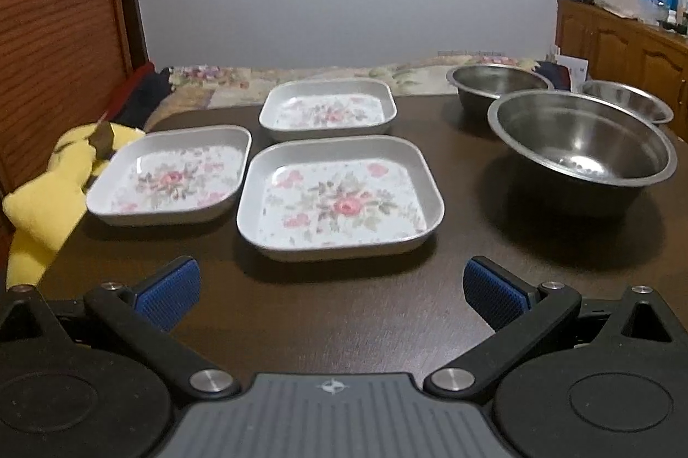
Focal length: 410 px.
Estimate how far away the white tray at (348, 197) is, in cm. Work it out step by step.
Real size ≈ 15.9 cm
Opposite edges: (239, 205), (438, 191)
Size in the image = √((438 - 239)² + (205 - 191)²) = 199 px
Depth = focal length × real size / size in the image = 410 × 15.9 / 199 = 32.8 cm
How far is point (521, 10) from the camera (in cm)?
211.4
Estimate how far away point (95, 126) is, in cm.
63.3
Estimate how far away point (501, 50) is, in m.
2.24
